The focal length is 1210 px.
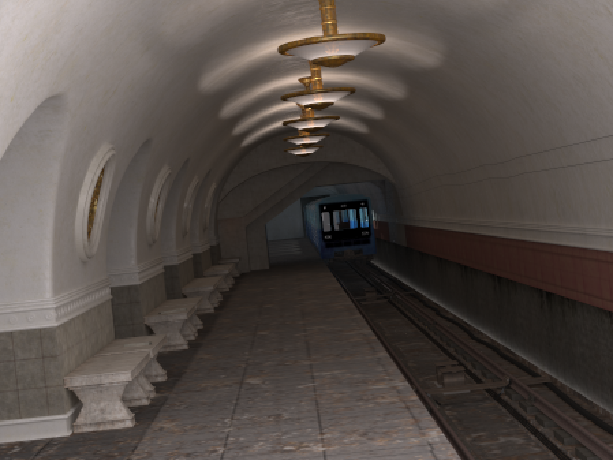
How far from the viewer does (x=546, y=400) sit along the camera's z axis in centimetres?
1447

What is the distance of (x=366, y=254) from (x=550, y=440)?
33.4m

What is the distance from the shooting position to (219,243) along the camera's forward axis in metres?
36.4

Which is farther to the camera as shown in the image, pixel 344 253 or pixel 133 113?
pixel 344 253

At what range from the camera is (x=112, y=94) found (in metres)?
11.2

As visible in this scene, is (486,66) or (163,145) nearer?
(486,66)

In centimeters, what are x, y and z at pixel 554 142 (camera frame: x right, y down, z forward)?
(294, -103, 1433)

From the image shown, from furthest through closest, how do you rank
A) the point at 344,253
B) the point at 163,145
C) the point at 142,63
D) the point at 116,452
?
the point at 344,253 > the point at 163,145 > the point at 142,63 > the point at 116,452

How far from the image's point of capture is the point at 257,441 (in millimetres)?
9529

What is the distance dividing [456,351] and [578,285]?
647 centimetres

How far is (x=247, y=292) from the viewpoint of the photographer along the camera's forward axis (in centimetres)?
2737

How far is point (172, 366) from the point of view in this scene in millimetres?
14994

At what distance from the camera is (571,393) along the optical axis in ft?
52.6

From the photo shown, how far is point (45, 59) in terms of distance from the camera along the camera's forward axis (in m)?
8.20

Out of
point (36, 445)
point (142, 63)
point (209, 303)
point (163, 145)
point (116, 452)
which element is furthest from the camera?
point (209, 303)

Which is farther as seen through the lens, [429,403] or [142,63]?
[429,403]

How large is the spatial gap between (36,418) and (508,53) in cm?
635

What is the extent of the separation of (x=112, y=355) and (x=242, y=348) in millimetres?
4111

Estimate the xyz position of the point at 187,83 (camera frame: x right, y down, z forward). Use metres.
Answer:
(-1.45, -1.78, 14.75)

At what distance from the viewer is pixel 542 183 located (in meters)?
15.9

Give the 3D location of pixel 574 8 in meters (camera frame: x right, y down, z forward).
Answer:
(2.26, -1.87, 10.21)

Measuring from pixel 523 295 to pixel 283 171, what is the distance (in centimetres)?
1782

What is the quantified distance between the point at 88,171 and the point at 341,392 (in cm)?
327
